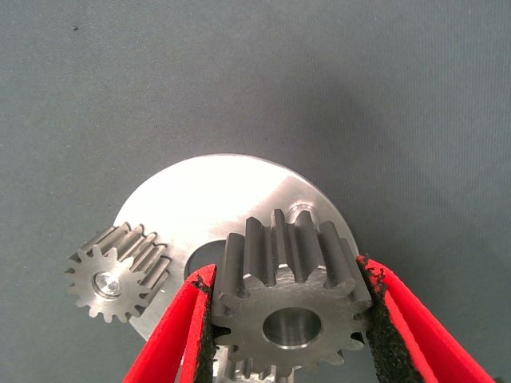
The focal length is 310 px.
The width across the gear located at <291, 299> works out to 3.9 centimetres.
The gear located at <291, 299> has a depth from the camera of 7.4 centimetres.
